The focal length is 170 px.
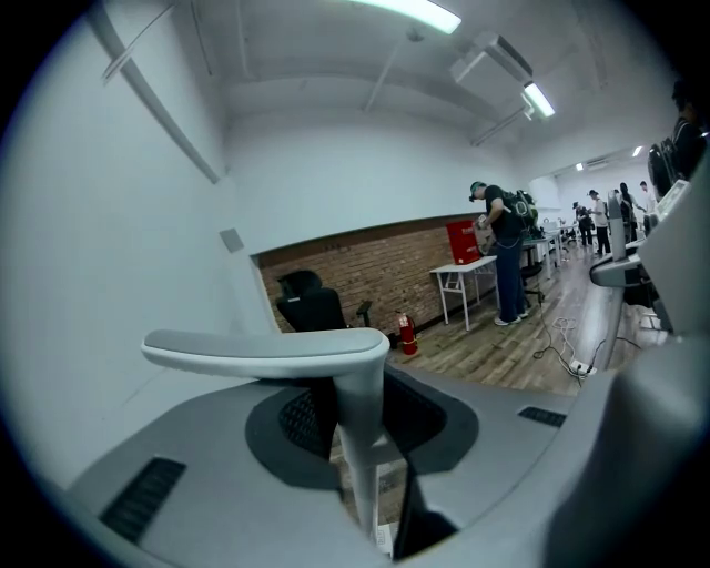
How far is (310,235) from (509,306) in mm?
2236

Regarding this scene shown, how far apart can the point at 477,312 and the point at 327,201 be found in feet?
7.77

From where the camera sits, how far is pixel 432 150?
1.88 m

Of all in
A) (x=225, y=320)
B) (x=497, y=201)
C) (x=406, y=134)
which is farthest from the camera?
(x=406, y=134)

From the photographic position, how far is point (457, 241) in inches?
70.82

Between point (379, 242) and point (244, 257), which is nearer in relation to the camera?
point (244, 257)

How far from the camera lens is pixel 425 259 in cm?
205.9

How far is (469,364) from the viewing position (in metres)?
1.22

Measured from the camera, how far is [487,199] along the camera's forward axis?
140.0cm

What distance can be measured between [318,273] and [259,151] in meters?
1.43

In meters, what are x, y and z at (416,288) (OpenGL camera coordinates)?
(0.750, -0.090, -2.039)

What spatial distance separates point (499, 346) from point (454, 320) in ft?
2.67

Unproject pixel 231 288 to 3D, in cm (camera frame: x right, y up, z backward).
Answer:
(-100.0, -5.7, -115.1)

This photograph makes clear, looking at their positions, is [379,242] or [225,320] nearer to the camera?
[225,320]

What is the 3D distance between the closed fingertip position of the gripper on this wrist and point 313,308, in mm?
956

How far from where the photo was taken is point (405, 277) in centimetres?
198.8

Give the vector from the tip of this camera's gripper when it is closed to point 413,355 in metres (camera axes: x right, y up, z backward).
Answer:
(0.583, -0.723, -1.517)

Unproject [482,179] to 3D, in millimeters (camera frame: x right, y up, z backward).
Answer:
(2155, 1776, -2220)

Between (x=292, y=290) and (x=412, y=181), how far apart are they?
6.098 ft

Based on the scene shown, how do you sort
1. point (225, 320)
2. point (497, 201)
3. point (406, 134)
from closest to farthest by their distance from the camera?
point (225, 320)
point (497, 201)
point (406, 134)

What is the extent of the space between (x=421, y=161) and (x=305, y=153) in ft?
4.74

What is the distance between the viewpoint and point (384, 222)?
5.675 feet

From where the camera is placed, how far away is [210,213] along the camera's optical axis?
38.65 inches

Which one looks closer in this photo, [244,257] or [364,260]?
[244,257]

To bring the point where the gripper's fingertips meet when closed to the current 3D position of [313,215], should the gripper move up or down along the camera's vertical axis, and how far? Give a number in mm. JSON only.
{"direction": "up", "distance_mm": 688}

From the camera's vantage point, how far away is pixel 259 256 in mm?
1519

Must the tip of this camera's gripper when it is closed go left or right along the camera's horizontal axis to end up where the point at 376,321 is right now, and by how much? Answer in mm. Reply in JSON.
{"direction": "right", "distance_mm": 221}
